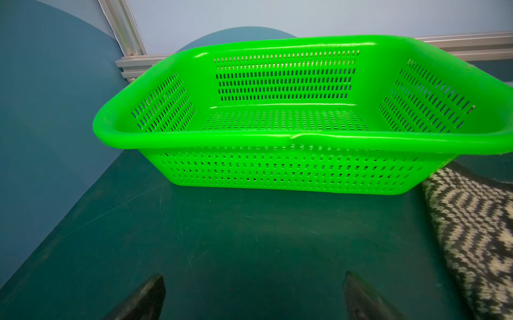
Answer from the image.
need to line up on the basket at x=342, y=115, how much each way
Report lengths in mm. 150 millimetres right, 30 millimetres up
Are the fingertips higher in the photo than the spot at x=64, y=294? yes
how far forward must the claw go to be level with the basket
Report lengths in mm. 244 millimetres
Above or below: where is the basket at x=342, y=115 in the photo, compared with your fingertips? above
